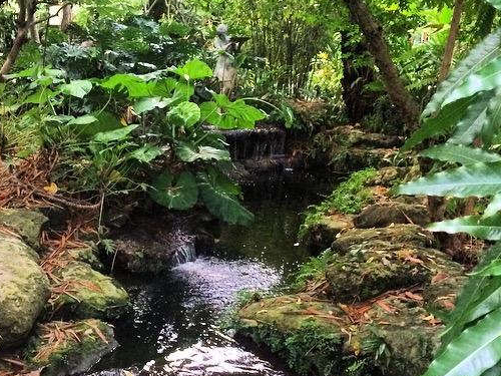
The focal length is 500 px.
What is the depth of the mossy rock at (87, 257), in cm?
366.0
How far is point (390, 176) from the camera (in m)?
5.453
